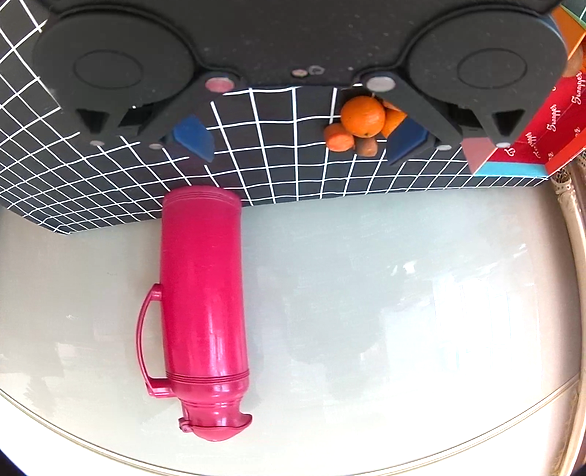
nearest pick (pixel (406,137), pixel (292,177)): Pixel (406,137).
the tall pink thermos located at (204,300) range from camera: 13.6 inches.
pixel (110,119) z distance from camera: 2.5 inches.
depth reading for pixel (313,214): 19.3 inches.
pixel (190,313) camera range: 13.2 inches.
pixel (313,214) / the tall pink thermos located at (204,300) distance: 9.6 inches.
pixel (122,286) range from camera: 18.0 inches.
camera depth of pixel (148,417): 14.9 inches.
